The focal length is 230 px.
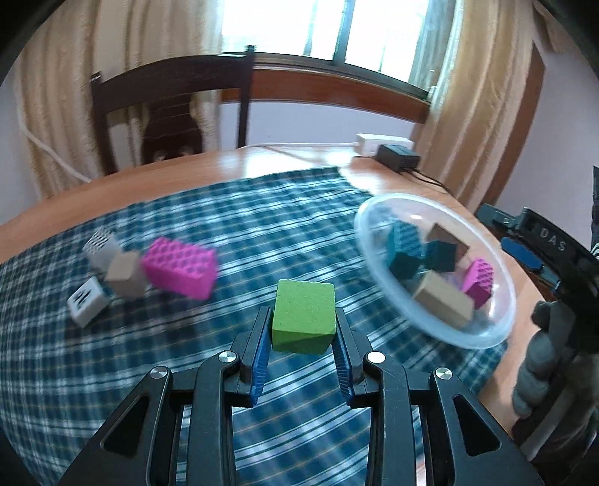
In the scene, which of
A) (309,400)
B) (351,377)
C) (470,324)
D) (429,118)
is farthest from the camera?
(429,118)

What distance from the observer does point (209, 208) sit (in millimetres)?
263

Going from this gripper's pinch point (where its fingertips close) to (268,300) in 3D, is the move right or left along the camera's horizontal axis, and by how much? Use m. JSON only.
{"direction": "left", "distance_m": 0.026}

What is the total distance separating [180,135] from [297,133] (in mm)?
436

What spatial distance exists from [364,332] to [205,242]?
0.17 meters

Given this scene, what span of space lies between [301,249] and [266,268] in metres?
0.04

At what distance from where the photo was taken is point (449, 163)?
959 mm

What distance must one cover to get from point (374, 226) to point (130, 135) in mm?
622

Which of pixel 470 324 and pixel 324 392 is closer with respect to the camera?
pixel 324 392

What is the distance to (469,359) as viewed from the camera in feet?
0.53

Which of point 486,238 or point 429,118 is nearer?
point 486,238

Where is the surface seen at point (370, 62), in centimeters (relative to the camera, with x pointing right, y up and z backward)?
(77.3, 211.3, -180.1)

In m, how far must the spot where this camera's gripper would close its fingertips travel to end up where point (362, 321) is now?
0.08

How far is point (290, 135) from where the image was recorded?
74.2cm

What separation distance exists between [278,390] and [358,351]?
87 millimetres

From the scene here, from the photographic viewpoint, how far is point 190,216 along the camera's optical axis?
248mm

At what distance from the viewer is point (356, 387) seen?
0.07 m

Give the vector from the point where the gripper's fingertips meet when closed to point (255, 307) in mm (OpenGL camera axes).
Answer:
(-36, -9, -52)

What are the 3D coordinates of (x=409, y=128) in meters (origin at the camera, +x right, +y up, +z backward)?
(0.496, 0.570, -0.852)

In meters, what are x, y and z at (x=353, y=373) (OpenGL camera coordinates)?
(0.019, -0.042, -0.072)

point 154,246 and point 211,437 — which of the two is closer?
point 211,437

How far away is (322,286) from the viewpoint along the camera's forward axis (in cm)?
11.5

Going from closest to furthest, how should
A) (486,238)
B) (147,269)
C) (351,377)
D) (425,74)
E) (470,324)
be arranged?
(351,377) < (147,269) < (470,324) < (486,238) < (425,74)

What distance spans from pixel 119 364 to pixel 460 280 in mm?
364

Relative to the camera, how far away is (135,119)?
39.9cm

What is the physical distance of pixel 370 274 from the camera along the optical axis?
0.729 ft

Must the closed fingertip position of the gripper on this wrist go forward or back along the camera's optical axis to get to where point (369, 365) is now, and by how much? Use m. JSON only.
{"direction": "back", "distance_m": 0.057}
